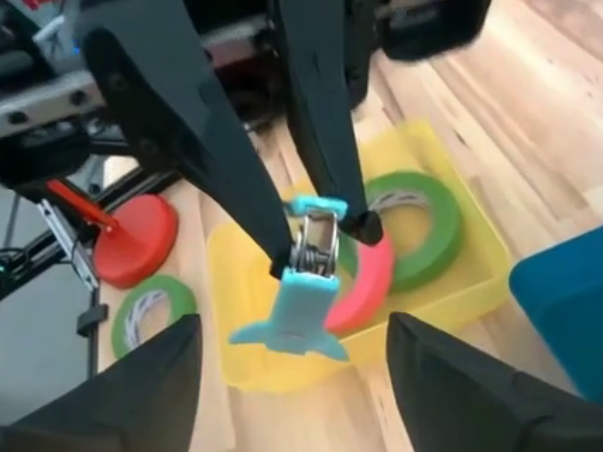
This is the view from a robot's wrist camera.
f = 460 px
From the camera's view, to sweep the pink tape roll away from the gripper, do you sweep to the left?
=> no
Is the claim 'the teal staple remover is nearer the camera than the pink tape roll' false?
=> no
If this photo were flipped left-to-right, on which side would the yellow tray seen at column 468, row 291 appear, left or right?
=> left
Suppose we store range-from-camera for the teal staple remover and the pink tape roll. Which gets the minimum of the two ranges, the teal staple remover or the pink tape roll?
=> the teal staple remover
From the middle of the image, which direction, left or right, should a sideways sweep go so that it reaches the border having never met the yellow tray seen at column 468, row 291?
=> left
